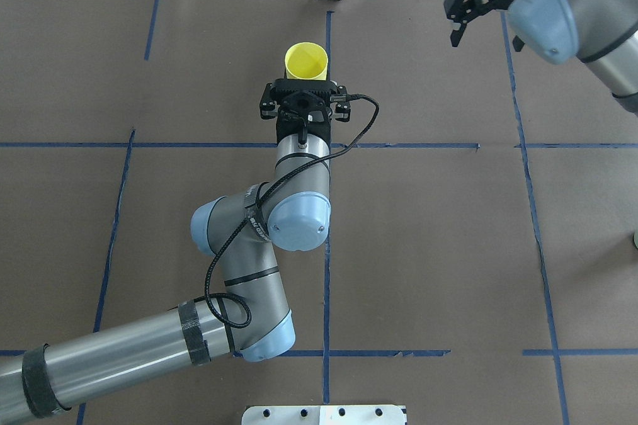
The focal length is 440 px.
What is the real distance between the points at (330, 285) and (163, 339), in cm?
33.2
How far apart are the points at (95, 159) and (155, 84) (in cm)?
20.1
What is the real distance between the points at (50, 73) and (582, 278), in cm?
115.0
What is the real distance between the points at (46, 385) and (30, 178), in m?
0.533
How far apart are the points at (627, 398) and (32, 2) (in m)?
1.460
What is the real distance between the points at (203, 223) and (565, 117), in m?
0.770
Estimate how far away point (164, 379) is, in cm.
73.9
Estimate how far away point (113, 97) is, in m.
0.933
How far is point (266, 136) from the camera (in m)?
0.900
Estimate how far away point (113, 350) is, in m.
0.510
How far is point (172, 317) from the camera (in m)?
0.545
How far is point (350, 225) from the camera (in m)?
0.839
